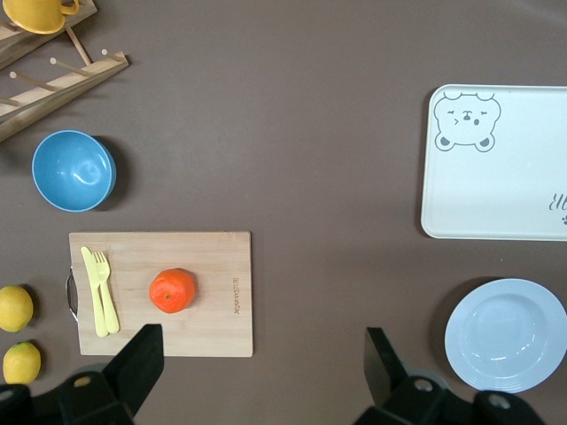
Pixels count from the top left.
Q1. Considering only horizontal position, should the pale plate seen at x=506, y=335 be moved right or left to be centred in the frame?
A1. left

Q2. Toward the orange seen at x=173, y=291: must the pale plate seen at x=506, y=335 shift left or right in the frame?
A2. left

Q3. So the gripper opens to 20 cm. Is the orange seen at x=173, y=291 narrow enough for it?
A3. yes

